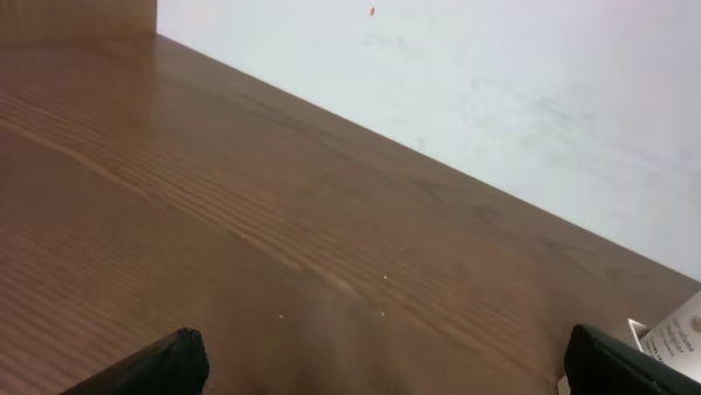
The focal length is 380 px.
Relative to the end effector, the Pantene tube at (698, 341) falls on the right.
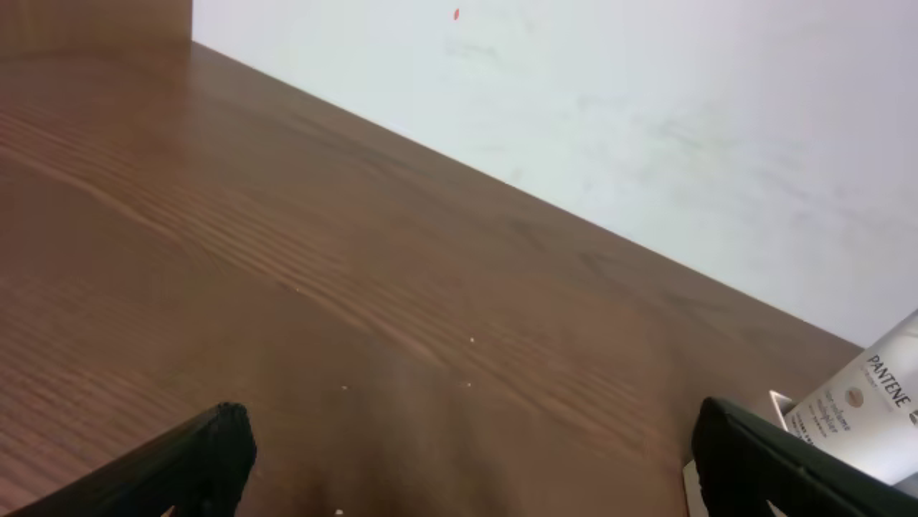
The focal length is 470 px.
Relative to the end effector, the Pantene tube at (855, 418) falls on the right.
